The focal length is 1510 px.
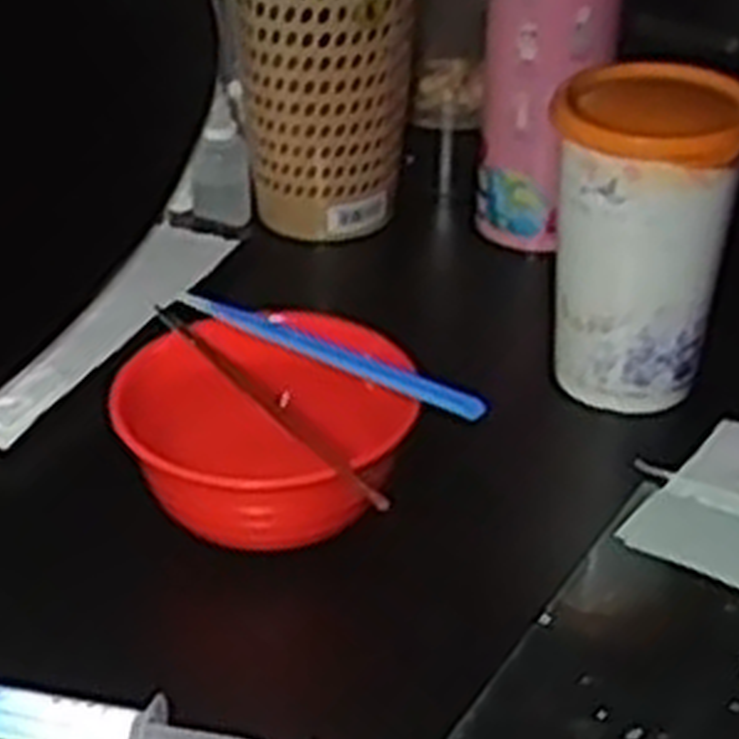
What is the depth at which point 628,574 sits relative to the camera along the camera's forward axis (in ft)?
1.767

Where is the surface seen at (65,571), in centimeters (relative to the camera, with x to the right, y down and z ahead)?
(-12.2, 8.1, 59.8)

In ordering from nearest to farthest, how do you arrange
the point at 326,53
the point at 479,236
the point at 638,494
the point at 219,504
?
the point at 219,504 < the point at 638,494 < the point at 326,53 < the point at 479,236

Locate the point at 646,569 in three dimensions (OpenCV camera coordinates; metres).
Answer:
(0.097, 0.070, 0.541)

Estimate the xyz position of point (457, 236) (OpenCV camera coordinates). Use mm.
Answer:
(45, -69, 794)

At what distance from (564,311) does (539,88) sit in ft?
0.429

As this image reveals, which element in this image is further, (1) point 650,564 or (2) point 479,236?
(2) point 479,236

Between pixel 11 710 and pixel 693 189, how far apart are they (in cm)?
30.4

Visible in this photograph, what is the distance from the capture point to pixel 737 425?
604 millimetres

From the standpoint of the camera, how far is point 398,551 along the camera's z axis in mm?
584

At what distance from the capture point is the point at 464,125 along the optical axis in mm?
782

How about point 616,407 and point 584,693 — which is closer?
point 584,693

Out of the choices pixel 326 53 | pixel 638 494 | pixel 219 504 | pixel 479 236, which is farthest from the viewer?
pixel 479 236

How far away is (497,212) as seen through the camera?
2.453ft

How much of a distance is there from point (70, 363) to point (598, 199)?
0.228 metres

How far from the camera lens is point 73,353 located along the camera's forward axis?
640 millimetres

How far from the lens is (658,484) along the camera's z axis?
1.905 feet

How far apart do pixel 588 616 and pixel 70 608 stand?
0.693ft

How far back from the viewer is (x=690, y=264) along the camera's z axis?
1.922ft

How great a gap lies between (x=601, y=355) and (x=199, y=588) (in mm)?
185

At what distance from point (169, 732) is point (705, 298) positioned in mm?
275

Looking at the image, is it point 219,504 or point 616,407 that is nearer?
point 219,504

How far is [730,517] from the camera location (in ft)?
1.852
